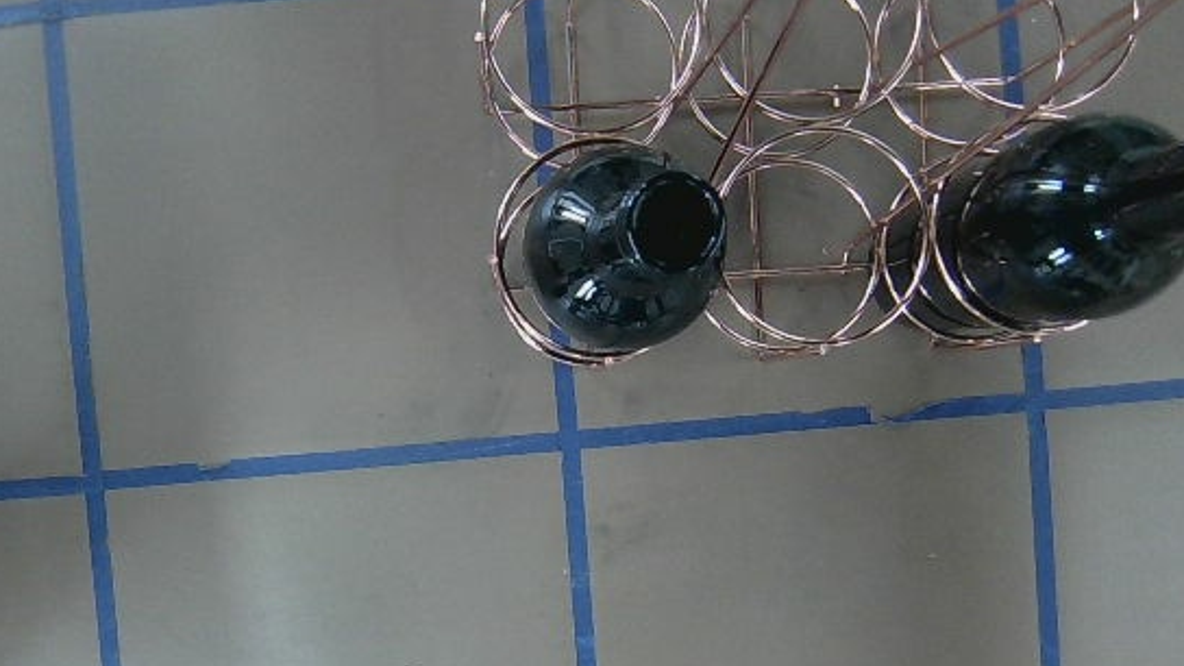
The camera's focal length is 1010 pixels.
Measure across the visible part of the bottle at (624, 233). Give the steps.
Actual span ≈ 6.9 cm
Edge pixels: (615, 346), (632, 147)
Apparent span = √((632 - 615)² + (346 - 147)²) = 200 px
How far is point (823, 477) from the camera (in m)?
0.52
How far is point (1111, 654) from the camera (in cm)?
52.2
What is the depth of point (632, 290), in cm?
33.8
